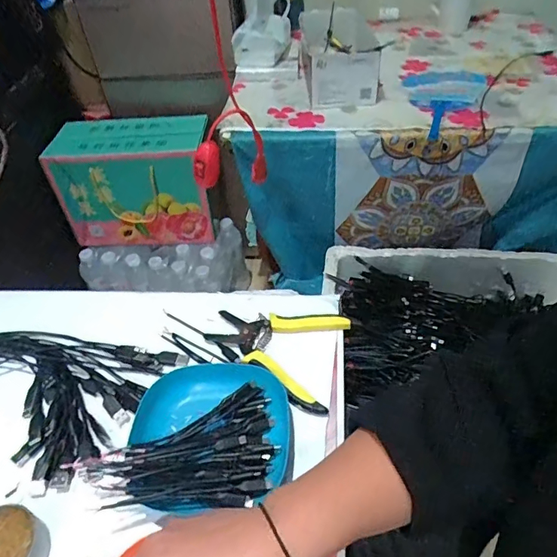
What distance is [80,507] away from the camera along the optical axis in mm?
400

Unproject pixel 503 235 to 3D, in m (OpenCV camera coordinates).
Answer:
(0.469, -0.090, 0.963)

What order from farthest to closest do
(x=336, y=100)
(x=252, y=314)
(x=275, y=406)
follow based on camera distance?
(x=336, y=100), (x=252, y=314), (x=275, y=406)

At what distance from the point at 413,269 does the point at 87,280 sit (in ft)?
2.394

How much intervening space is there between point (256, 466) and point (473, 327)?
1.723 feet

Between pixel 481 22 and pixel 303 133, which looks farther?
pixel 481 22

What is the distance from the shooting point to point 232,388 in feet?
1.472

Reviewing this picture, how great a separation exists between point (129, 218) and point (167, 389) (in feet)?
2.077

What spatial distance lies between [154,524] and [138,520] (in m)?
0.015

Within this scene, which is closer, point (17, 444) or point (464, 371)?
point (17, 444)

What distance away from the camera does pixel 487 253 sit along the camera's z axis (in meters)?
0.888

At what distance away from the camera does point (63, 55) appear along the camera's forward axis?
37.49 inches

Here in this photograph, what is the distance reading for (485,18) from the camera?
110.6cm

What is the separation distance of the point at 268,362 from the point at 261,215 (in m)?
0.473

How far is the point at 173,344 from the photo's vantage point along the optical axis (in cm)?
51.2

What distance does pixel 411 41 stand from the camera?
0.945 meters

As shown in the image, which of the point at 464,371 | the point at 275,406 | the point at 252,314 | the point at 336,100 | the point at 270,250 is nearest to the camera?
the point at 275,406

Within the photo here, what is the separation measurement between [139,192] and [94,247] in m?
0.188

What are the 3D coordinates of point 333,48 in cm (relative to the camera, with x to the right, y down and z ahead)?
(9.3, -38.9, 78.2)

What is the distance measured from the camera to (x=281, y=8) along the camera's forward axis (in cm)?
94.2

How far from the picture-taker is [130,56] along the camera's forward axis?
3.020ft

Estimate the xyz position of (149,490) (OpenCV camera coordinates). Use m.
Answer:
(-0.104, 0.171, 0.373)

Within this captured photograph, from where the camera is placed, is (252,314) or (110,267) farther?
(110,267)
